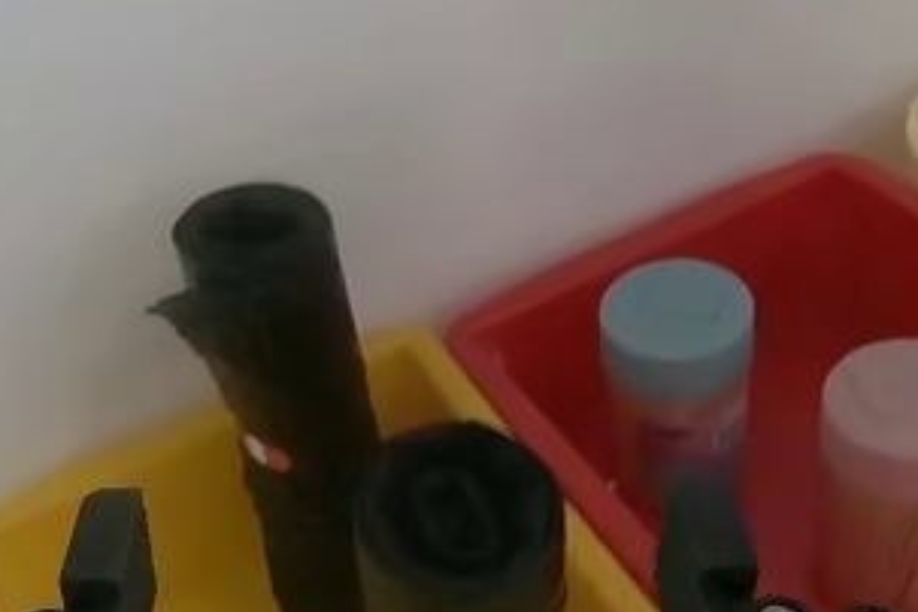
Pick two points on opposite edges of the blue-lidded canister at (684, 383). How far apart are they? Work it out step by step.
True size ≈ 4.3 cm
Edges: (610, 383), (746, 383)
Size in pixels = 746 − 610 = 136 px
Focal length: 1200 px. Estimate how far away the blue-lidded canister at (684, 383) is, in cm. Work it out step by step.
Depth = focal length × true size ÷ size in pixels = 1200 × 4.3 ÷ 136 = 37.9 cm
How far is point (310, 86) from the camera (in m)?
0.366
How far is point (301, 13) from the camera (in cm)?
35.3
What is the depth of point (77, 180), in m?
0.347
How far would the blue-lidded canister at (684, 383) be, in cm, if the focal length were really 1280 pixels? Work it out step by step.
Depth = focal length × true size ÷ size in pixels = 1280 × 4.3 ÷ 136 = 40.5 cm
